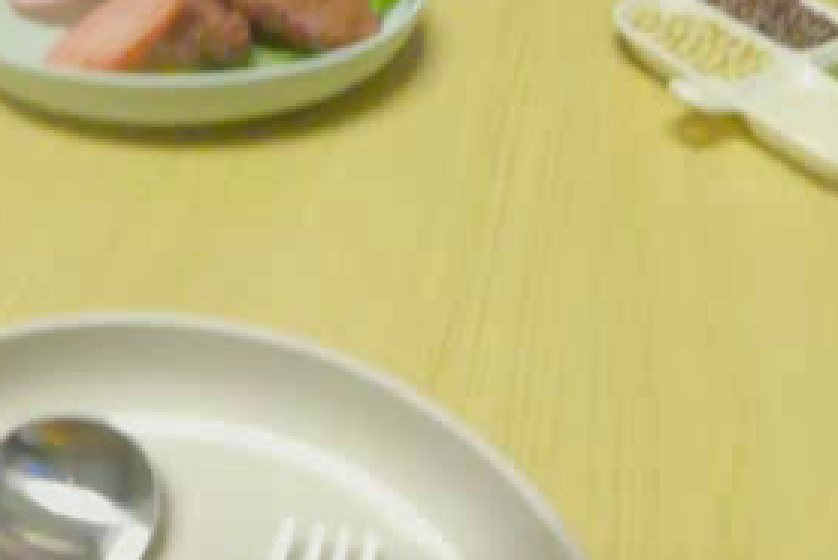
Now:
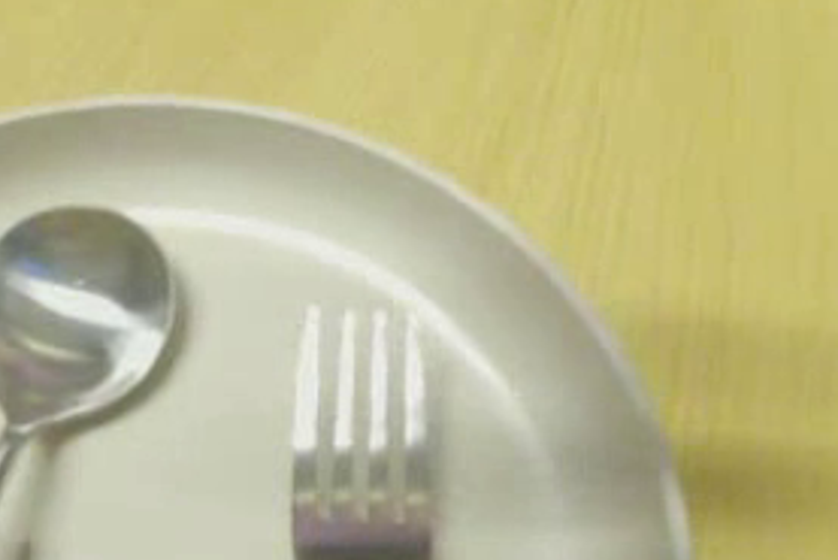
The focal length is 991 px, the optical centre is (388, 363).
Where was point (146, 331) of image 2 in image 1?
[134, 526]
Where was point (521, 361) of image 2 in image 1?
[473, 540]
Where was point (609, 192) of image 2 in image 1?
[543, 382]
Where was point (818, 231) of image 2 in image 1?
[736, 403]
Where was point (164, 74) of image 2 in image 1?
[134, 286]
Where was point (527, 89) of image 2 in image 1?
[464, 291]
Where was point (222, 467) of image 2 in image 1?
out of view
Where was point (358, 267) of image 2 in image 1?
[321, 463]
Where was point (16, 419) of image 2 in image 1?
out of view
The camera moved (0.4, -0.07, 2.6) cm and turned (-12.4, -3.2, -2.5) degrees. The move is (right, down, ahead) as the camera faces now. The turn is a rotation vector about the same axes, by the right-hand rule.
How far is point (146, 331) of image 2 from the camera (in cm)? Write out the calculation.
In image 1: (134, 526)
Lens distortion: too large to triangulate
Depth ~ 20.9 cm
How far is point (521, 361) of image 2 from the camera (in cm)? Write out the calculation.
In image 1: (473, 540)
Lens distortion: too large to triangulate
Depth ~ 21.1 cm
